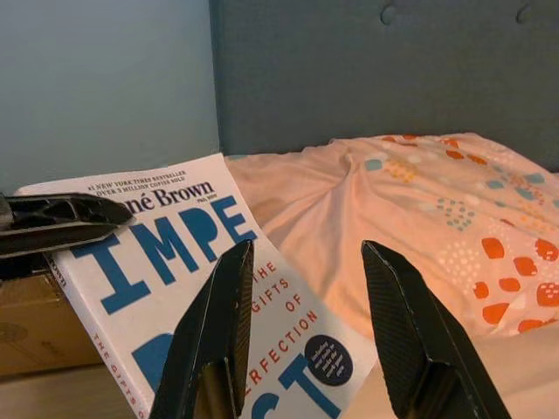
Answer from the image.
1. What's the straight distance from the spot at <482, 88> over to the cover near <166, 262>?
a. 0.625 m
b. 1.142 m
a
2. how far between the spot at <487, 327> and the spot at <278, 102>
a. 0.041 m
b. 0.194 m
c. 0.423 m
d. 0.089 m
c
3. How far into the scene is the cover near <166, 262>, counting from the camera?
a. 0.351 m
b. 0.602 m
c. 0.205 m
c
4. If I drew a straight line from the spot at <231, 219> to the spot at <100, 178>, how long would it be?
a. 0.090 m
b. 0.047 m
a
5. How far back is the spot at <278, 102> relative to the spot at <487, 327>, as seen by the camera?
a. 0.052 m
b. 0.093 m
b
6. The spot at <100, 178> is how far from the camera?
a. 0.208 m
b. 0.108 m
a
